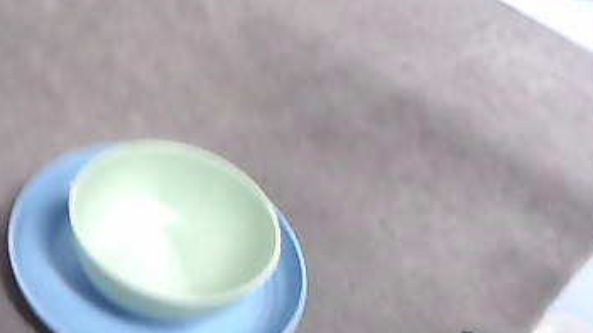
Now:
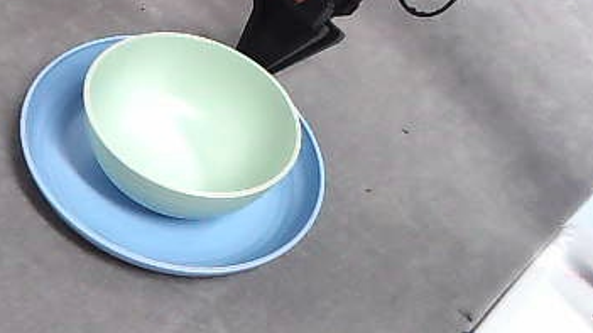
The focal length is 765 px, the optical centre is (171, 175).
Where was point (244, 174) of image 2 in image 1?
[227, 275]
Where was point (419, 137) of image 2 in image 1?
[398, 231]
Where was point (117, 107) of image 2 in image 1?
[102, 215]
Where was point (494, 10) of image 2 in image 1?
[463, 106]
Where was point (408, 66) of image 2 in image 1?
[383, 162]
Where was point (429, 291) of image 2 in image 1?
out of view
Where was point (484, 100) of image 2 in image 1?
[458, 192]
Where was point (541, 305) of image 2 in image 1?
out of view
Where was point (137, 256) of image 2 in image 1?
out of view
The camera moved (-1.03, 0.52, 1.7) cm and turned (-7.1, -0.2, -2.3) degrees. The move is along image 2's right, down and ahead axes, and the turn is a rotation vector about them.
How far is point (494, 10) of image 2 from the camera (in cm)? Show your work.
In image 1: (463, 106)
Lens distortion: small
Corrected for the turn = (463, 106) rotated by (7.1, 0.2, 2.3) degrees = (476, 21)
Shift in x = 476 - 494 = -18 px
Pixels from centre = 476 - 171 = 305 px
Depth = (focal length * move right - pixels from centre * move ahead) / shift = (765 * (-1.03) - 305 * 1.7) / (-18) = (-787.95 - 518.5) / (-18) = -1306.45 / (-18) = 72.6 cm
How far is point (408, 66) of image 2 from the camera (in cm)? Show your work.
In image 1: (383, 162)
Lens distortion: small
Corrected for the turn = (383, 162) rotated by (7.1, 0.2, 2.3) degrees = (390, 75)
Shift in x = 390 - 408 = -18 px
Pixels from centre = 390 - 171 = 219 px
Depth = (focal length * move right - pixels from centre * move ahead) / shift = (765 * (-1.03) - 219 * 1.7) / (-18) = (-787.95 - 372.3) / (-18) = -1160.25 / (-18) = 64.5 cm
